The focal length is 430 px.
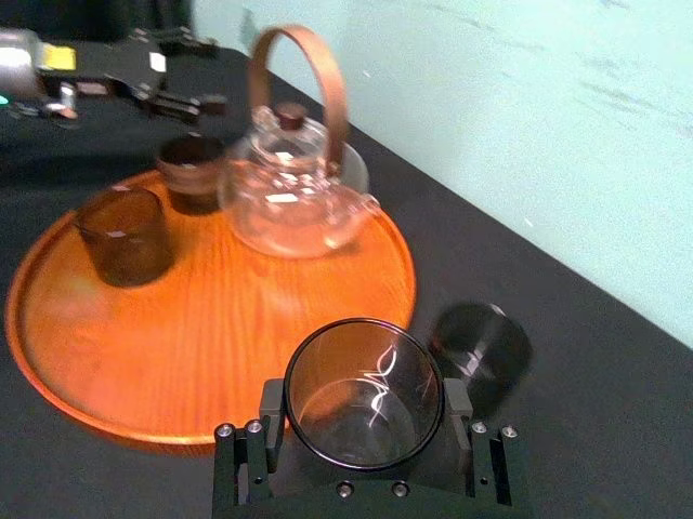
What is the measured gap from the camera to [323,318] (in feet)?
1.158

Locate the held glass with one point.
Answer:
(363, 395)

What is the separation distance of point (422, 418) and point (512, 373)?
0.102 metres

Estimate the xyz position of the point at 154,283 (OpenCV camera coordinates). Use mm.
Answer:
(-168, 15, 366)

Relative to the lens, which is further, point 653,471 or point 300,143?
point 300,143

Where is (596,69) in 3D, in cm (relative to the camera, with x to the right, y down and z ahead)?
(20.3, -16.2, 34.8)

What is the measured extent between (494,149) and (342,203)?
200 mm

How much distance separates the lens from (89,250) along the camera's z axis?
33.8 centimetres

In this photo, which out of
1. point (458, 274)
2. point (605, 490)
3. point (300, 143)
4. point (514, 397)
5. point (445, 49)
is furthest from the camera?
point (445, 49)

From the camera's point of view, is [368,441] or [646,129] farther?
[646,129]

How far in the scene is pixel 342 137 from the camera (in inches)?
12.91

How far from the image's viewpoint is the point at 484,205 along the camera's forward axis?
1.640ft

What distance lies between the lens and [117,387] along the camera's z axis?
0.292 metres

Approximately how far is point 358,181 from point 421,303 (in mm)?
123

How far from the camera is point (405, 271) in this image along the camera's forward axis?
39.6cm

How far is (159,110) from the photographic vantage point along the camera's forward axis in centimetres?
37.8

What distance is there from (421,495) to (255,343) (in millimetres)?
228

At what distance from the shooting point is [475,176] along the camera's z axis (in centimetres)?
49.4
